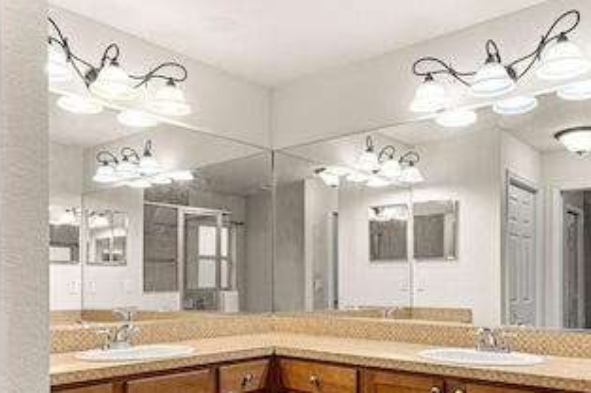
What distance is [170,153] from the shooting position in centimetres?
333

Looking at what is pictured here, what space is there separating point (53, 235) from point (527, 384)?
86.3 inches

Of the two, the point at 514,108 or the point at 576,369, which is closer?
the point at 576,369

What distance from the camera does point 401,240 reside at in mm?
3212

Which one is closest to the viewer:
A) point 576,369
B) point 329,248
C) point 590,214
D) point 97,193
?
point 576,369

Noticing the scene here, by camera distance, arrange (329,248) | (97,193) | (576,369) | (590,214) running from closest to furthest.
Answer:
(576,369) < (590,214) < (97,193) < (329,248)

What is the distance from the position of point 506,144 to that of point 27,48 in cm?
210

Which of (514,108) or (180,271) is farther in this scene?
(180,271)

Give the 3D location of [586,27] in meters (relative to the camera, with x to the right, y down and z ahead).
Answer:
(1.33, -0.75, 2.66)

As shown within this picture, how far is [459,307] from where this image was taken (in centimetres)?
289

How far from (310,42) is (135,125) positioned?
106 centimetres

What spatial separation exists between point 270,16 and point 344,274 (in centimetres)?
149

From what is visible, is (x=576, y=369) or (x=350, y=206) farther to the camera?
(x=350, y=206)

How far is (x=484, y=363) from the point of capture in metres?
2.32

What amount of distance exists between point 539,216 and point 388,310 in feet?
3.32

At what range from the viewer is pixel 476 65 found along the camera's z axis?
3013 millimetres

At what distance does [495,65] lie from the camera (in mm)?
2695

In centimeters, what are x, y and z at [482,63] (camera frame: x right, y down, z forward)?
(96, -66, 299)

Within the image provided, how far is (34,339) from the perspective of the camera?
5.48 feet

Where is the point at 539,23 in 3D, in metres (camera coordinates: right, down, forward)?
(1.17, -0.81, 2.82)

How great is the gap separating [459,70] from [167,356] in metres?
2.06

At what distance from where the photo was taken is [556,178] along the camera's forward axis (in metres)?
2.63

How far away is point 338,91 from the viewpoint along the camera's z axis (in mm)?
3597
